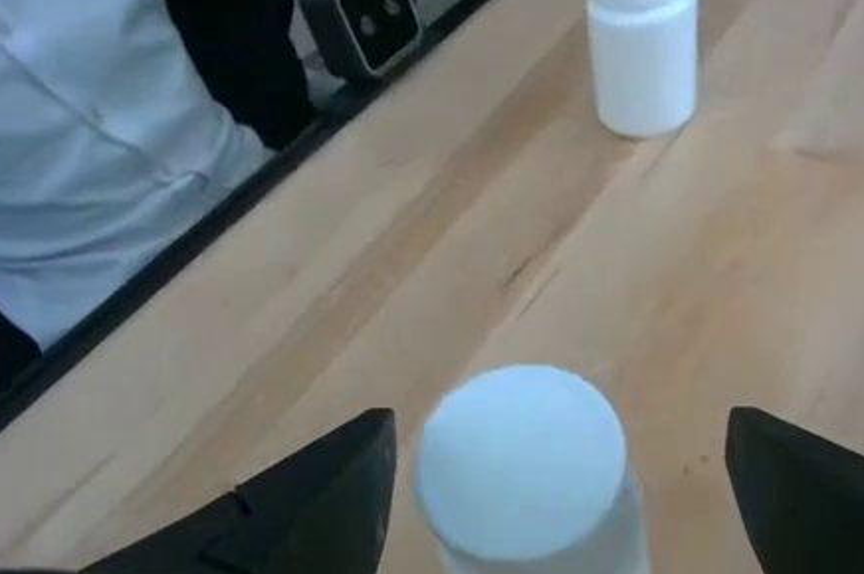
the bottle at (641,10) left or right of hand - right
the white cap at (522,458) lateral offset from jaws - left 1.0 cm
EE vertical move in image to aim at the bottle at (641,10) - up
